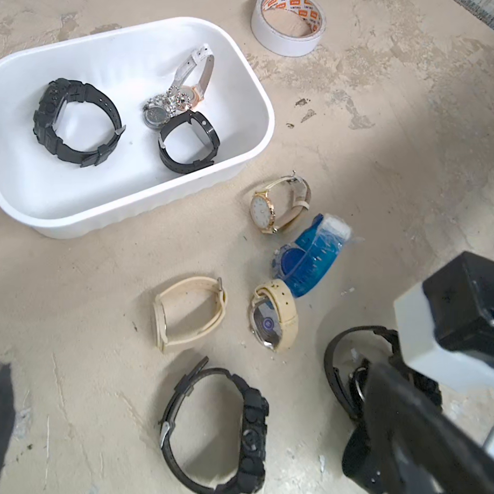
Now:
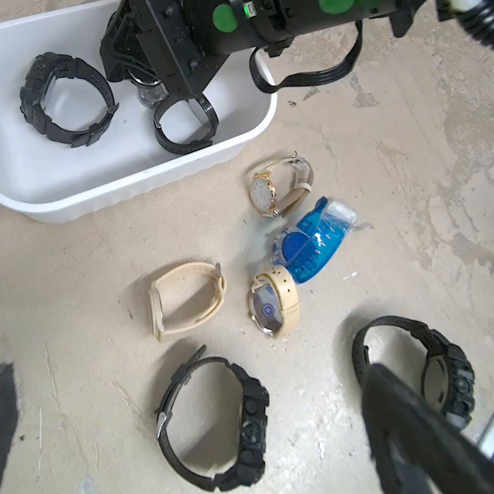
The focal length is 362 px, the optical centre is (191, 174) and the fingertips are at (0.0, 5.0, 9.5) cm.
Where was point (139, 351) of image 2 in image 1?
[143, 362]
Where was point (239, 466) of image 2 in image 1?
[240, 475]
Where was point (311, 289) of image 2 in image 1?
[310, 304]
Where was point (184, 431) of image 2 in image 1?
[186, 443]
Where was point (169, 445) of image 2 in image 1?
[172, 455]
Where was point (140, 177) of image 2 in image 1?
[145, 195]
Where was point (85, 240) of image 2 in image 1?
[92, 255]
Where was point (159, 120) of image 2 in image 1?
[163, 141]
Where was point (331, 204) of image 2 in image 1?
[326, 221]
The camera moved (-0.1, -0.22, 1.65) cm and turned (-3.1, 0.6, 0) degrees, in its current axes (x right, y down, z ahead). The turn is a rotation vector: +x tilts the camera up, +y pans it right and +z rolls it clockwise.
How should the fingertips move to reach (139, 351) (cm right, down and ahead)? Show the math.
Same point in image 1: (143, 362)
Lens distortion: small
Corrected for the turn = (143, 362) rotated by (3.1, -0.6, 0) degrees = (140, 338)
Shift in y = 338 − 351 = -13 px
Pixels from centre = 338 − 174 = 164 px
Depth = (focal length × move down − pixels from centre × move ahead) ÷ shift = (362 × (-0.22) − 164 × 1.65) ÷ (-13) = (-79.64 − 270.6) ÷ (-13) = -350.24 ÷ (-13) = 26.9 cm
Right of the camera ≈ -3.9 cm
Down from the camera ≈ 12.4 cm
Offset = (right, down, depth) − fingertips = (-3.9, 12.4, 26.9) − (0.0, 5.0, 9.5) = (-3.9, 7.4, 17.4) cm
Between the fingers? no
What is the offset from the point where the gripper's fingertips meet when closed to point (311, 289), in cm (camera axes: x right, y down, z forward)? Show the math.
Same point in image 1: (310, 304)
Lens distortion: small
Corrected for the turn = (310, 304) rotated by (3.1, -0.6, 0) degrees = (304, 282)
Shift in x = 304 − 311 = -7 px, too small to triangulate
Estimated depth ≈ 30.7 cm
Right of the camera ≈ 10.2 cm
Down from the camera ≈ 9.2 cm
Offset = (right, down, depth) − fingertips = (10.2, 9.2, 30.7) − (0.0, 5.0, 9.5) = (10.2, 4.2, 21.2) cm
Between the fingers? no
